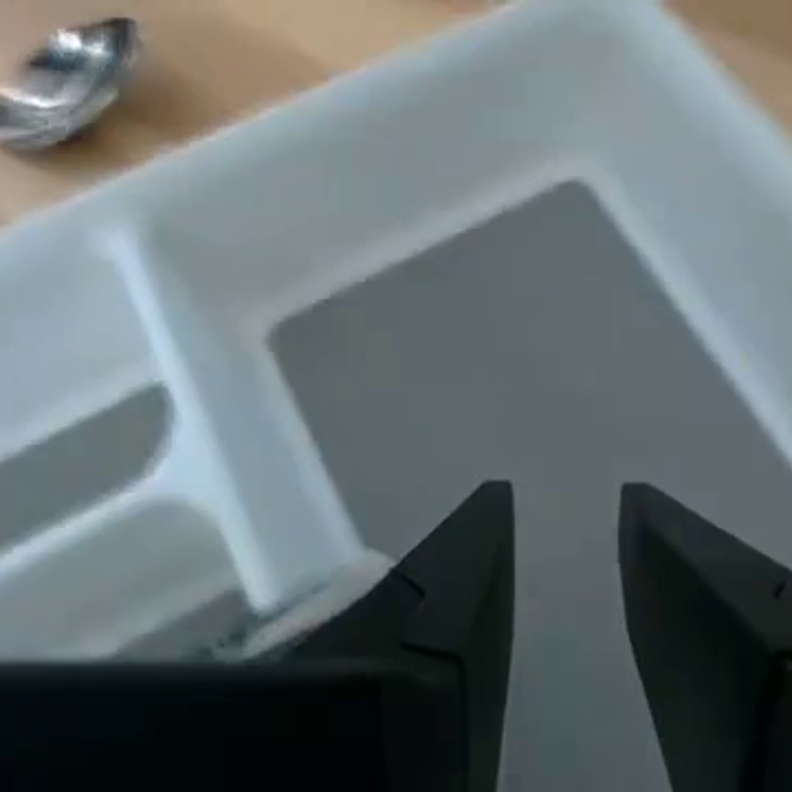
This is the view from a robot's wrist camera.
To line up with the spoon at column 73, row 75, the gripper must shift left.
